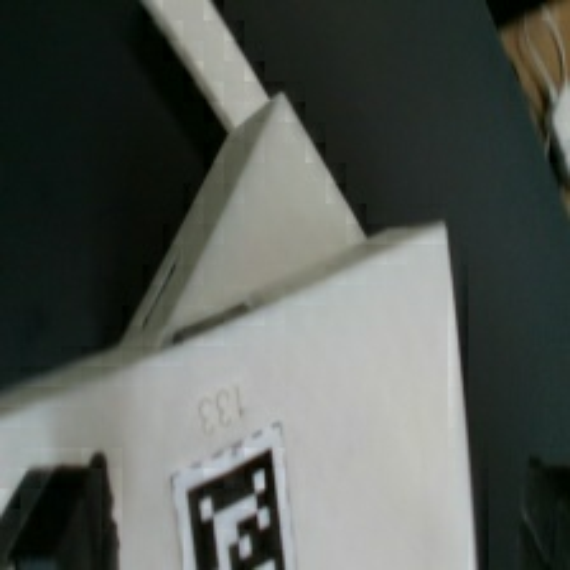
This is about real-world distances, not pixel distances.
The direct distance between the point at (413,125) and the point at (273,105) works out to 7 in.
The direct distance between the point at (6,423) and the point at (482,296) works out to 12 in.
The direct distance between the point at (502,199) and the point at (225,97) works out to 9 in.
